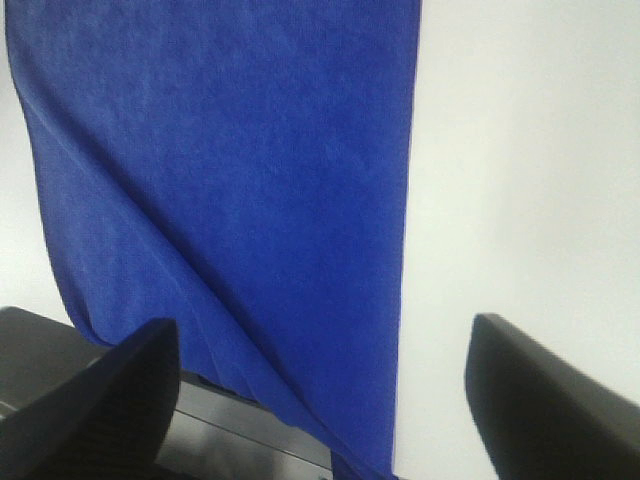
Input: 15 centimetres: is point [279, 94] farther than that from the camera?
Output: yes
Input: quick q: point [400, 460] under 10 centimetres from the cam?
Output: no
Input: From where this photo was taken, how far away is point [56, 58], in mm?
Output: 386 millimetres
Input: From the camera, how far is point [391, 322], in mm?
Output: 324 millimetres
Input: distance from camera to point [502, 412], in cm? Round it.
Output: 10 centimetres
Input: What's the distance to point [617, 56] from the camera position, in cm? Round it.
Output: 26 centimetres
